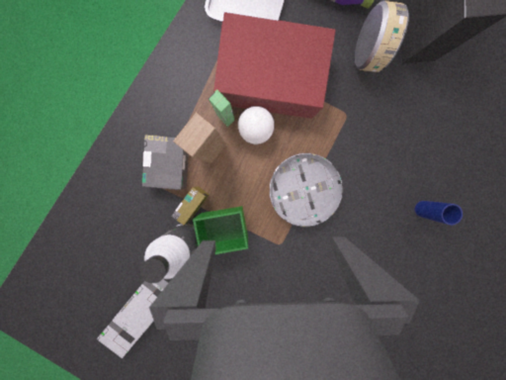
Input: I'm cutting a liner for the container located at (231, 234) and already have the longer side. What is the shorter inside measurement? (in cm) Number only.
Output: 5.3
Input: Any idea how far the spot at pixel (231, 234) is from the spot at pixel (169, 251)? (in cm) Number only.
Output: 12.7
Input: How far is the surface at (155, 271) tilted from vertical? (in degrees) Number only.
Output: 90
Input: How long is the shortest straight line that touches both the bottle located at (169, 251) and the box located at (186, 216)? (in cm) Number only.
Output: 0.6
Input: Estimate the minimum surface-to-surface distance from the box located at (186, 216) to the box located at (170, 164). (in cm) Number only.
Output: 1.4
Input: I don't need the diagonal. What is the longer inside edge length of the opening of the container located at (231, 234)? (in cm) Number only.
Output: 6.8
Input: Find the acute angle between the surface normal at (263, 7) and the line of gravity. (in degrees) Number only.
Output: 0
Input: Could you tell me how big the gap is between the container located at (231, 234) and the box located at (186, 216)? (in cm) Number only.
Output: 0.8
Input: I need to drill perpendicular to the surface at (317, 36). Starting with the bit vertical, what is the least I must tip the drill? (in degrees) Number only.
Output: 0
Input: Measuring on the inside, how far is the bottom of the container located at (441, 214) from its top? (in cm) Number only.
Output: 5.1
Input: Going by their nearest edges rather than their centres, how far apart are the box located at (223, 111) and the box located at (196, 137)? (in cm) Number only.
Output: 2.4
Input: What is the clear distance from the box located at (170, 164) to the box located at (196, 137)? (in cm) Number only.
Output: 1.7
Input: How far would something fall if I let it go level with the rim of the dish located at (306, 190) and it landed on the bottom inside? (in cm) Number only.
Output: 1.7
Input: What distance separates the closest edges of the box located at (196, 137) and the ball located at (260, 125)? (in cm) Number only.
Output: 2.8
